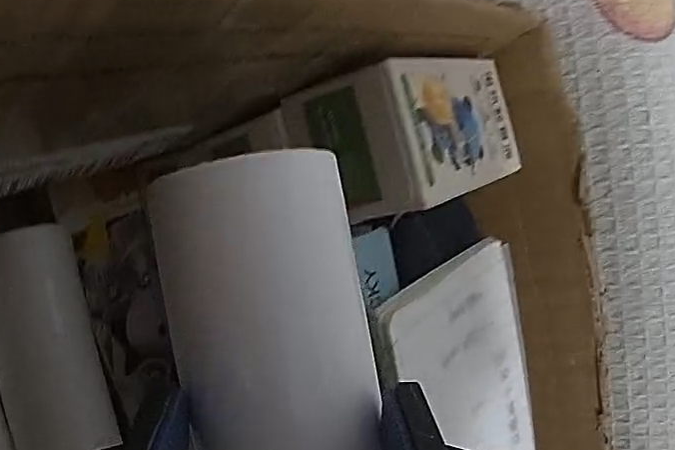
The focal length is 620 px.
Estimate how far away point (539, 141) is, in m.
0.231
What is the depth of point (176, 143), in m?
0.217
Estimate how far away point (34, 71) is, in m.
0.100
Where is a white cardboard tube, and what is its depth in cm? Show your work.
Location: (250, 233)
Endpoints: (193, 407), (376, 373)
Span in pixels = sqrt((376 - 193)^2 + (407 - 373)^2) = 186 px
Real span: about 3.8 cm
Distance = focal length * real span / span in pixels = 620 * 3.8 / 186 = 12.7 cm
